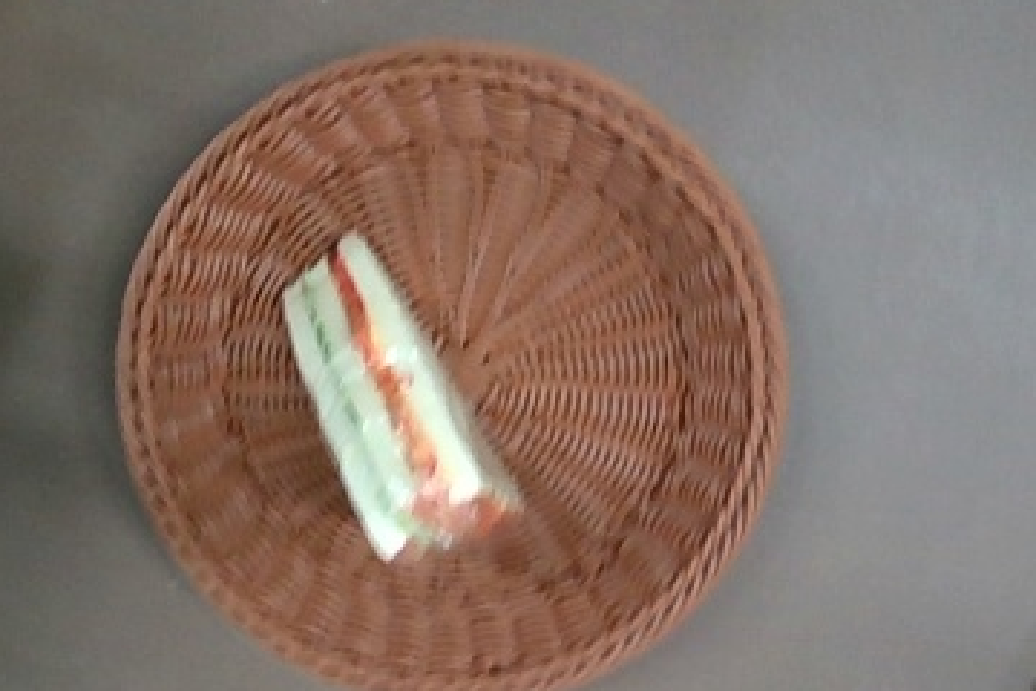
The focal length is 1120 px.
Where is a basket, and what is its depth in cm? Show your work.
Position in the image: (568, 249)
Endpoints: (119, 374), (784, 374)
Apparent size = 784 − 119 = 665 px
Real size ≈ 29.0 cm
Distance from the camera = focal length × real size ÷ apparent size = 1120 × 29.0 ÷ 665 = 48.8 cm
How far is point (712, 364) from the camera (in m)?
0.512
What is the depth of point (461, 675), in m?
0.527
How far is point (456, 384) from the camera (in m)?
0.523
